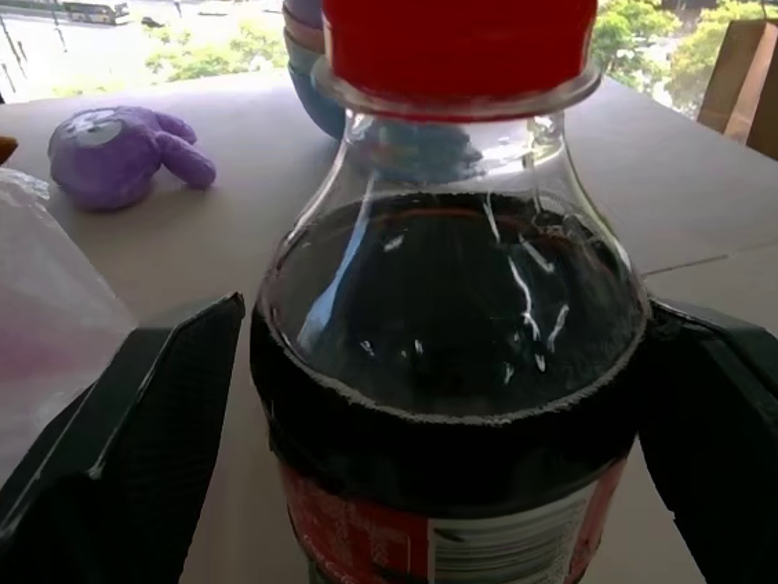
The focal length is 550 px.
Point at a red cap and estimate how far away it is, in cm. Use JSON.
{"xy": [444, 10], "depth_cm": 5.6}
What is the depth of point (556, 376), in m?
0.070
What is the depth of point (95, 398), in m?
0.063
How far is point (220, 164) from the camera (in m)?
0.424
